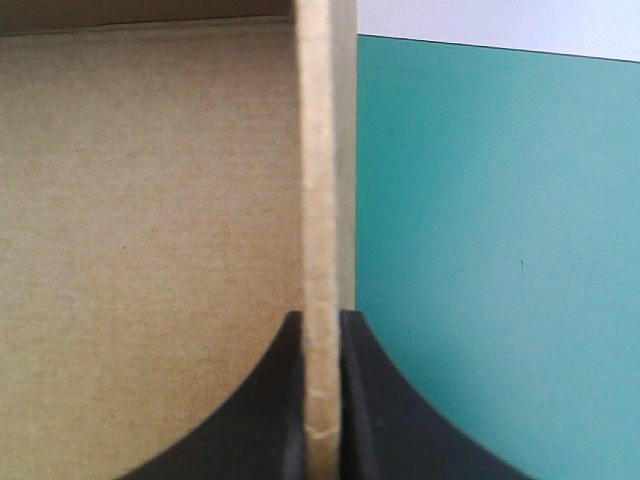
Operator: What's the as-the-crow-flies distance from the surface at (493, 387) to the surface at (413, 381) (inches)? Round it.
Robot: 2 inches
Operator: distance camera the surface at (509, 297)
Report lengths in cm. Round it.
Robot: 39 centimetres
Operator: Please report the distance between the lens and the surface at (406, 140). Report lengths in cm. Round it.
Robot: 48 centimetres
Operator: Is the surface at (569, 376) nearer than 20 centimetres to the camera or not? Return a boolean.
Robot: false
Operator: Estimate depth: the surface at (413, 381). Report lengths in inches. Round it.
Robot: 15 inches
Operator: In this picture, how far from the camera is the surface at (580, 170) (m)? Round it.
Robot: 0.42 metres
